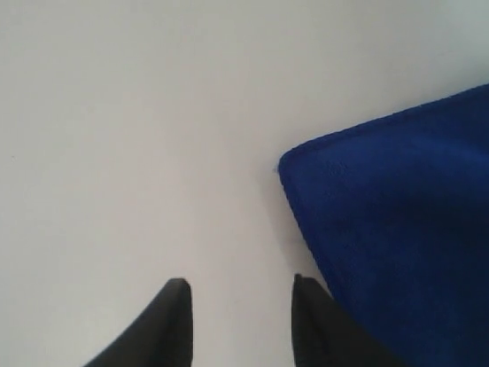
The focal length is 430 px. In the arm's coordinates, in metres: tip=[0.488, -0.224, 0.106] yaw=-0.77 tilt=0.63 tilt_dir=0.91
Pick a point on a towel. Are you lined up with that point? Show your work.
Towel: pixel (422, 222)
Spot straight below the gripper: (253, 310)
Gap right in the picture ≈ 0.076 m
Gap up in the picture ≈ 0.039 m
Picture right, in the arm's axes = (cos(yaw), sin(yaw)) = (cos(-0.77), sin(-0.77)) = (0.718, -0.696)
Picture up, in the arm's axes = (-sin(yaw), cos(yaw)) = (0.696, 0.718)
Move = gap right * picture right + gap up * picture up = 0.076 * (0.718, -0.696) + 0.039 * (0.696, 0.718) = (0.082, -0.025) m
Target = tip + move = (0.488, -0.224) + (0.082, -0.025) = (0.570, -0.249) m
Distance to move = sqrt(0.082^2 + (-0.025)^2) = 0.086 m
Lined up (within 0.02 m)? 0.086 >= 0.02, so no
